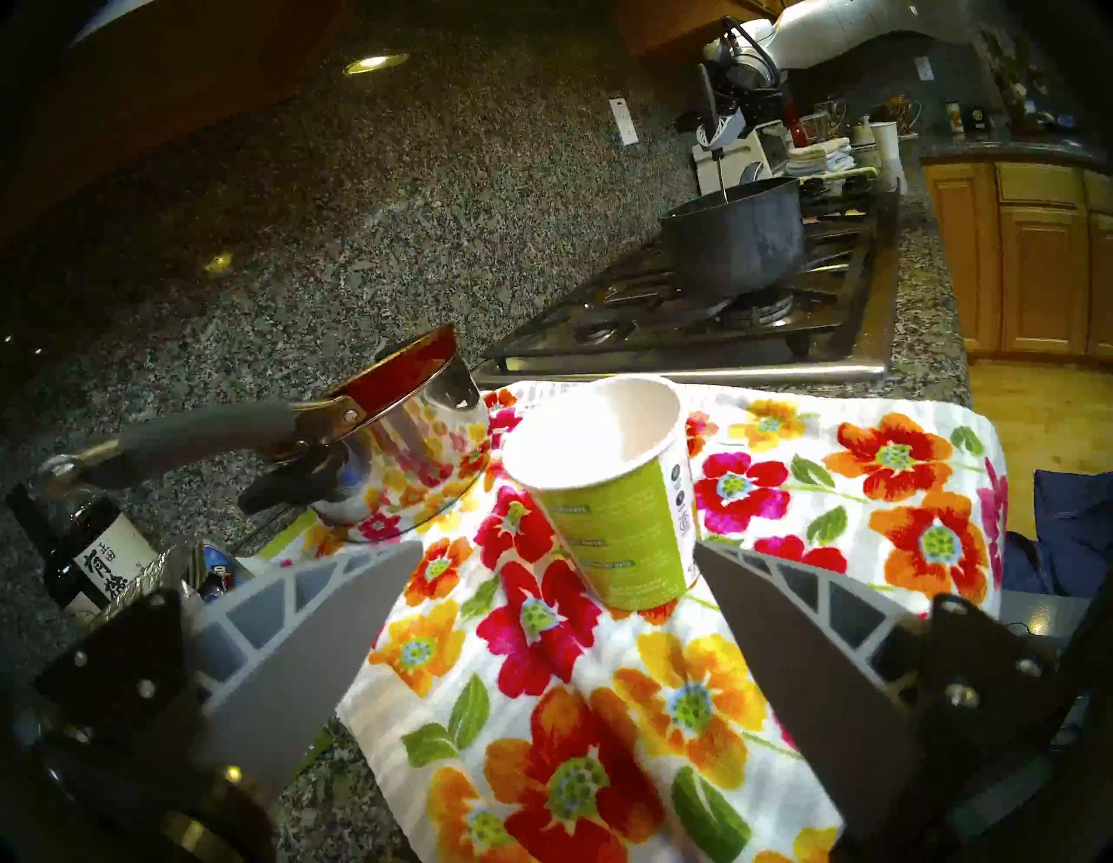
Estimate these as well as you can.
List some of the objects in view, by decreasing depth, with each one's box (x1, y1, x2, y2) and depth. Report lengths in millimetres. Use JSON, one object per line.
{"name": "white paper cup", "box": [870, 122, 900, 162], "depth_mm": 982}
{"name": "black cooking pot", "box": [660, 177, 806, 298], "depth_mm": 381}
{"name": "gas stove", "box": [473, 185, 899, 388], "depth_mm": 320}
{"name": "stainless steel saucepan", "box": [40, 326, 489, 541], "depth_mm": 310}
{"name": "white paper cup", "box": [503, 375, 698, 610], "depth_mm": 228}
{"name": "floral cloth towel", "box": [338, 382, 1007, 863], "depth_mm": 186}

